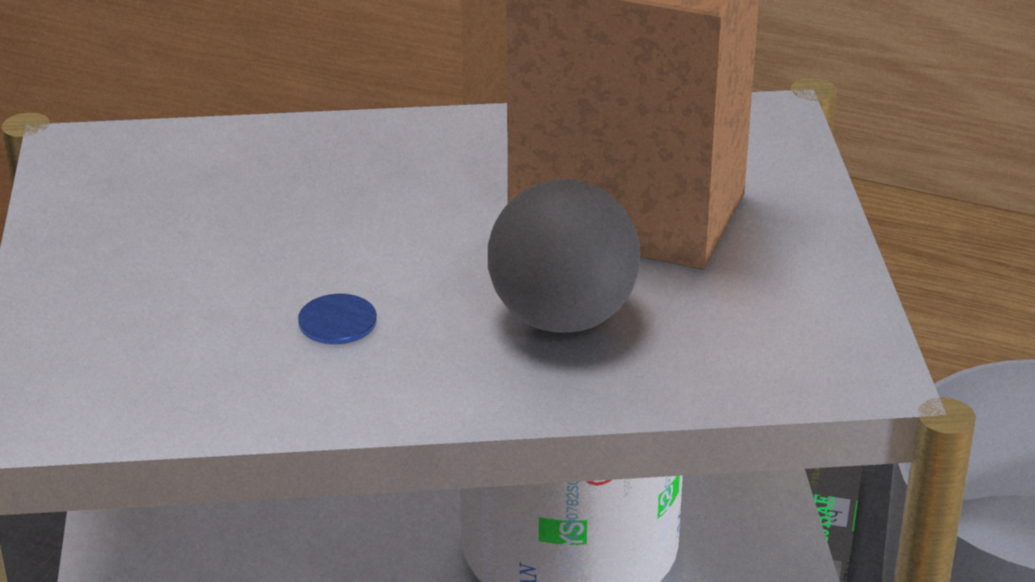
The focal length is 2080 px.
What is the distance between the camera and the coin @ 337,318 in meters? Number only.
0.590
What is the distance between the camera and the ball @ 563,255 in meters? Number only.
0.559
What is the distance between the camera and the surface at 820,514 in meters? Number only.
1.130
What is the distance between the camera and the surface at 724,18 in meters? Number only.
0.568
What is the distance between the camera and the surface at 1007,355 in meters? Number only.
2.362
